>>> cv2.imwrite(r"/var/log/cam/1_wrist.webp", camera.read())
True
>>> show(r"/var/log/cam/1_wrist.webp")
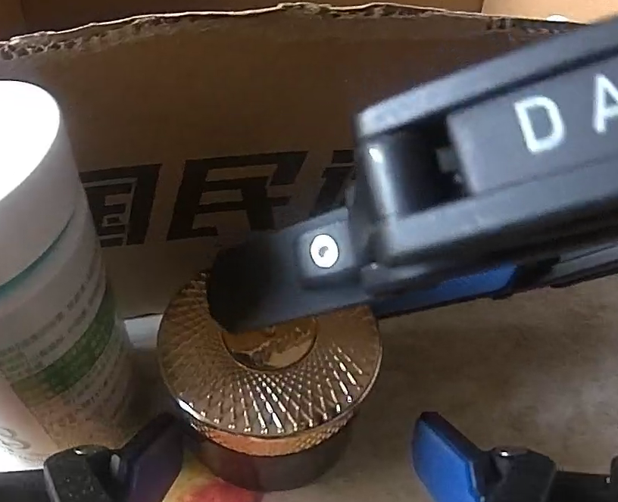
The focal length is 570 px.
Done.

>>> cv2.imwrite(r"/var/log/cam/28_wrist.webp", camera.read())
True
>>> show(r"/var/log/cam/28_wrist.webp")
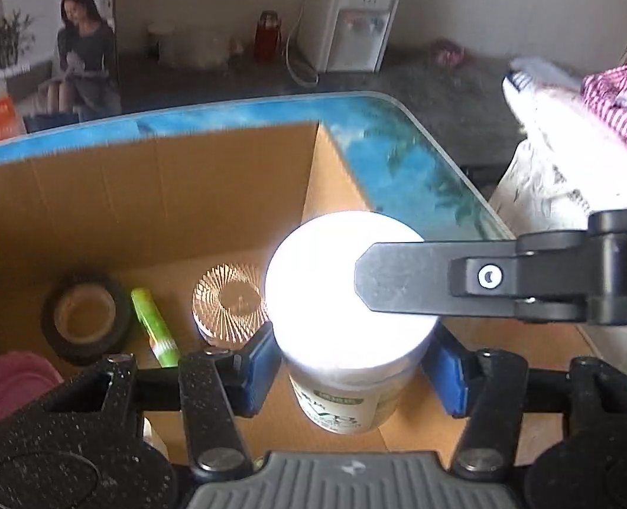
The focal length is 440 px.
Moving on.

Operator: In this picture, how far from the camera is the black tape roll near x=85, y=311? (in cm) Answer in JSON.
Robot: {"value_cm": 27.2}
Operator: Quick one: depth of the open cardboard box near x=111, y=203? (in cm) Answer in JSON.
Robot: {"value_cm": 25.6}
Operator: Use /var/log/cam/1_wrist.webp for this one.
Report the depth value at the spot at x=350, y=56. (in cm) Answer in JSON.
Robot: {"value_cm": 13.4}
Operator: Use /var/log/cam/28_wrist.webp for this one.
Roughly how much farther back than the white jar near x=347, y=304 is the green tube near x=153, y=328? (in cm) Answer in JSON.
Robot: {"value_cm": 15.1}
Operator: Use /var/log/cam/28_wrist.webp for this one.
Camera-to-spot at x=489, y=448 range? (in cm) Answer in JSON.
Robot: {"value_cm": 6.4}
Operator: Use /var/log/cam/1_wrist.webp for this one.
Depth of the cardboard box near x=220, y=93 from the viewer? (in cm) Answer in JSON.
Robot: {"value_cm": 13.5}
